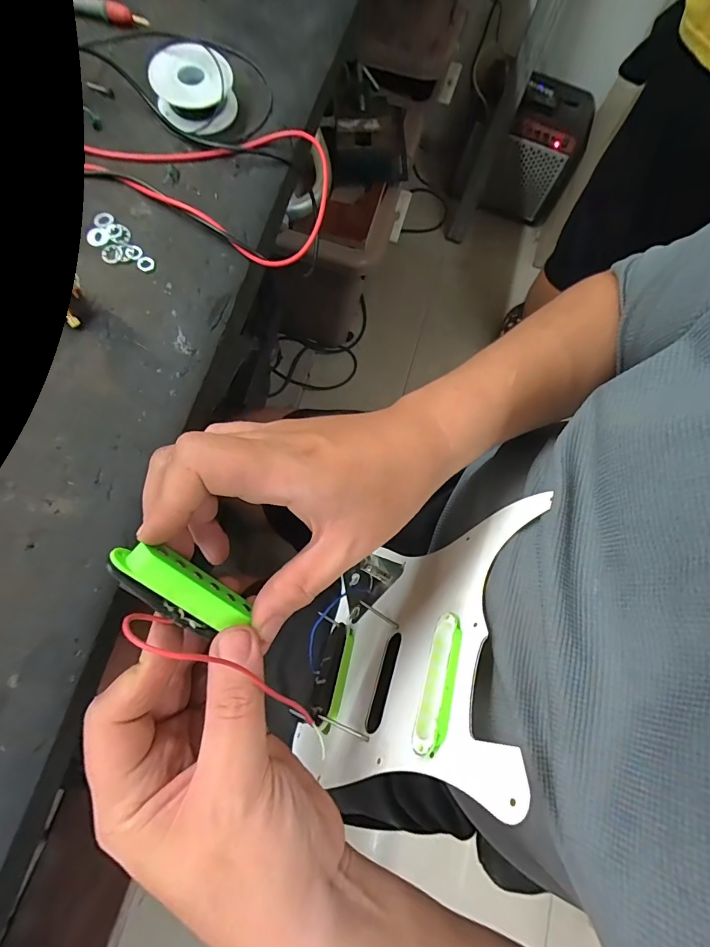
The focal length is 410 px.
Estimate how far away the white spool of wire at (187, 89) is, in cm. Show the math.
Endpoints: (192, 42), (192, 135)
Real size ≈ 7.3 cm
Size in the image = 135 − 42 = 93 px
Depth = focal length × real size / size in the image = 410 × 7.3 / 93 = 32.2 cm
